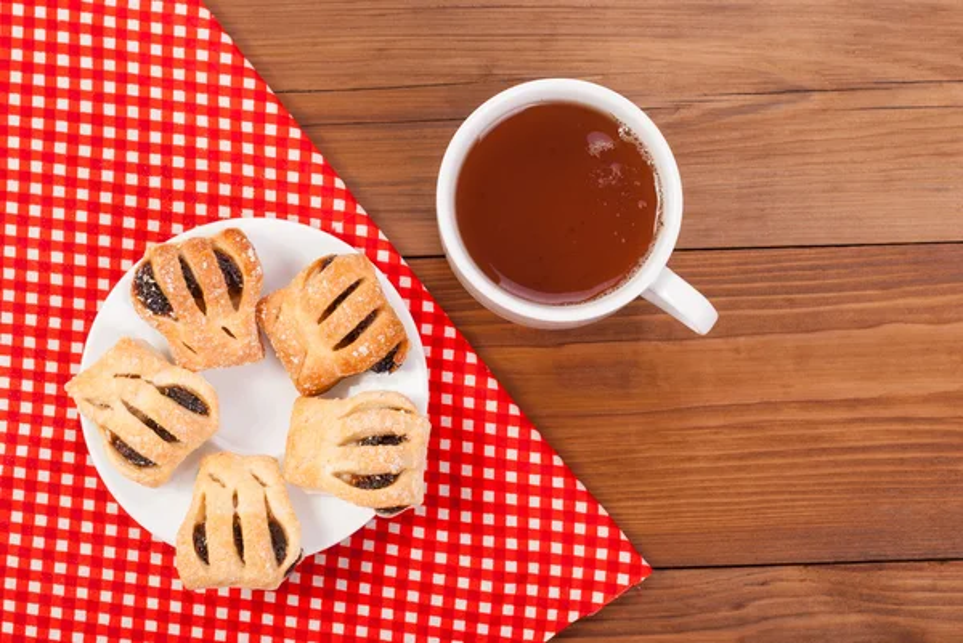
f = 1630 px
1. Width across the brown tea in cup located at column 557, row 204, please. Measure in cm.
8.9 cm
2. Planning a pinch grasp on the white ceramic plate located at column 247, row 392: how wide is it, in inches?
6.3 in
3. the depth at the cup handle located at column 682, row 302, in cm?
70.7 cm
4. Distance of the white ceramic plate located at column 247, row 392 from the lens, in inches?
30.2 in
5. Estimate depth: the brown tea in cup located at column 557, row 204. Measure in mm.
718 mm
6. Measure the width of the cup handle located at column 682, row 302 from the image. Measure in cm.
1.5 cm
